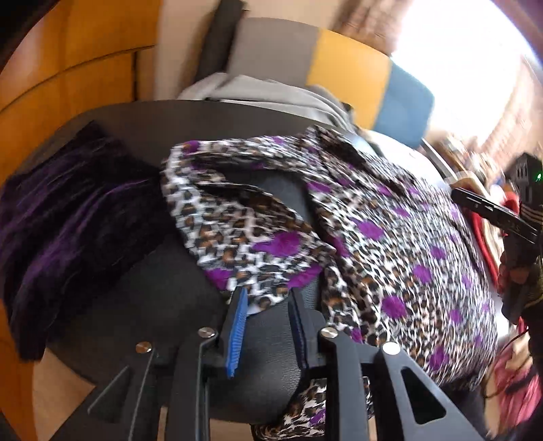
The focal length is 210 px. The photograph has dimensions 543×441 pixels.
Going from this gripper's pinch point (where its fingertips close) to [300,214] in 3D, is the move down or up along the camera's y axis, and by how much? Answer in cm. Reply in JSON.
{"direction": "up", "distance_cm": 5.5}

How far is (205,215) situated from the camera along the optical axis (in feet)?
0.552

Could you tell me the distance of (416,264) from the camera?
0.199 meters

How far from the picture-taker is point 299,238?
0.574ft

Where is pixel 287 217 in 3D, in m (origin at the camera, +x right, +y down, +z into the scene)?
(0.017, -0.015, 0.182)

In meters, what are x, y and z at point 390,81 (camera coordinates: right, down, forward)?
(0.592, -0.740, 0.676)

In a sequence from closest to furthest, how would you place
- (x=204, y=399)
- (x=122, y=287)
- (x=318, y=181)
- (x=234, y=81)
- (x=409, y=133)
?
1. (x=204, y=399)
2. (x=122, y=287)
3. (x=318, y=181)
4. (x=234, y=81)
5. (x=409, y=133)

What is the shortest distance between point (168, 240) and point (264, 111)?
0.365m

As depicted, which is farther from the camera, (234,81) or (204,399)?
(234,81)

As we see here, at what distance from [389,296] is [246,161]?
19.9cm

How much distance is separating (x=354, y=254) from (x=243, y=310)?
0.118m

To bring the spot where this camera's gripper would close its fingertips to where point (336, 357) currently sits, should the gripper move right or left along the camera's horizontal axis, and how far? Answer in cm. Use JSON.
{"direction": "right", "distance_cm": 2.4}

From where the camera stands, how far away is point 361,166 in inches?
11.20

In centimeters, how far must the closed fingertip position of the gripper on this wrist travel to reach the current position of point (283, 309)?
3.0

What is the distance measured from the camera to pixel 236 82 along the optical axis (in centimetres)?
63.3

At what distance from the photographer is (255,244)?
0.165 meters

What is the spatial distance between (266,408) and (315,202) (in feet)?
0.618

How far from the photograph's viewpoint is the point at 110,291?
12.8 centimetres

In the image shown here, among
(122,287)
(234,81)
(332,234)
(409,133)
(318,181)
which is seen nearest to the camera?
(122,287)

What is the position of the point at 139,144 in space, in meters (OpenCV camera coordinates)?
(-0.201, -0.142, 0.260)

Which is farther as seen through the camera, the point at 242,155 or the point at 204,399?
the point at 242,155

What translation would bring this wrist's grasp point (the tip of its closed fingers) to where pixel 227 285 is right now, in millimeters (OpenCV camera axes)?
(-29, 2, 16)

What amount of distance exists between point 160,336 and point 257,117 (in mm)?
398

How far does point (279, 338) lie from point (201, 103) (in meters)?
0.483

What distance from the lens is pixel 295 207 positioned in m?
0.208

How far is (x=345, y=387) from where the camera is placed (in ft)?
0.149

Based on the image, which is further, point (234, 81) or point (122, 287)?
point (234, 81)
